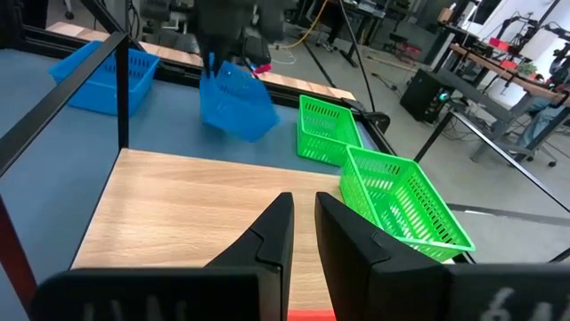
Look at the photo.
Q: In order to align with the green basket located at x=390, y=194, should the arm translate left or right?
A: right
Q: Determine the axial distance between the fingertips and the green basket located at x=390, y=194. (Unit: cm)
A: ~28.0 cm
